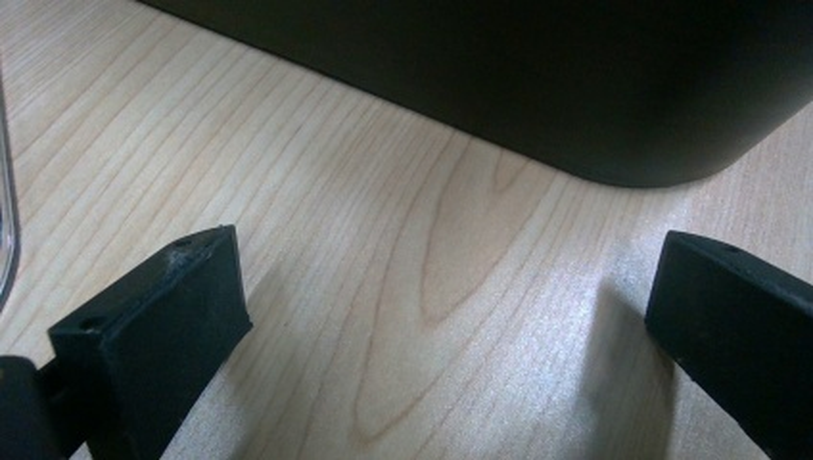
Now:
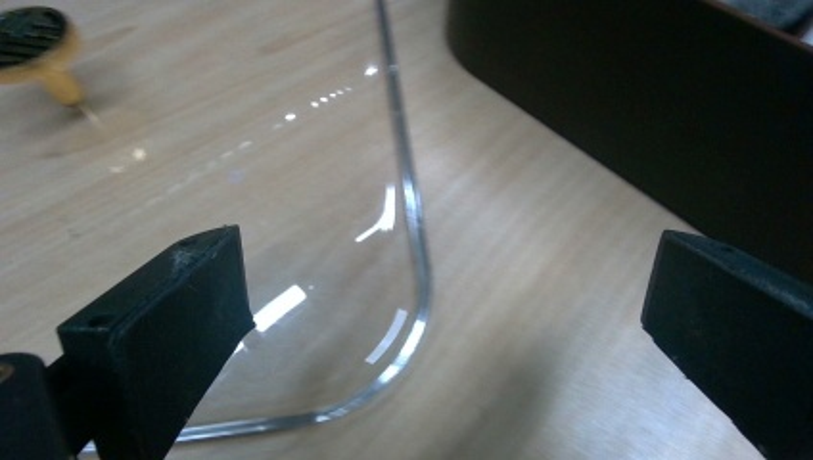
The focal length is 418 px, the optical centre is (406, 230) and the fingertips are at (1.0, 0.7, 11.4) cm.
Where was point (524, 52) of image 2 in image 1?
out of view
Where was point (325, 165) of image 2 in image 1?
out of view
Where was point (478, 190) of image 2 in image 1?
[95, 114]
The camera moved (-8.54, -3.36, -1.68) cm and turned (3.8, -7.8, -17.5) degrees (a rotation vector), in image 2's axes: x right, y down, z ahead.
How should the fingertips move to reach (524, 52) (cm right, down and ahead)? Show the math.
Same point in image 1: out of view, so can't triangulate
Estimated depth ~ 15.0 cm
Right of the camera = (x - centre x) * depth / focal length = (524 - 406) * 15.0 / 418 = 4.2 cm
Down from the camera = (y - centre y) * depth / focal length = (52 - 230) * 15.0 / 418 = -6.4 cm
Offset = (right, down, depth) - fingertips = (4.2, -6.4, 15.0) - (1.0, 0.7, 11.4) = (3.2, -7.1, 3.6) cm
Would the fingertips close on that exact spot? no
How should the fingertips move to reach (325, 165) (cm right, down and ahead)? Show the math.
Same point in image 1: out of view, so can't triangulate
Estimated depth ~ 15.3 cm
Right of the camera = (x - centre x) * depth / focal length = (325 - 406) * 15.3 / 418 = -3.0 cm
Down from the camera = (y - centre y) * depth / focal length = (165 - 230) * 15.3 / 418 = -2.4 cm
Offset = (right, down, depth) - fingertips = (-3.0, -2.4, 15.3) - (1.0, 0.7, 11.4) = (-4.0, -3.1, 3.9) cm
Would the fingertips close on that exact spot? no
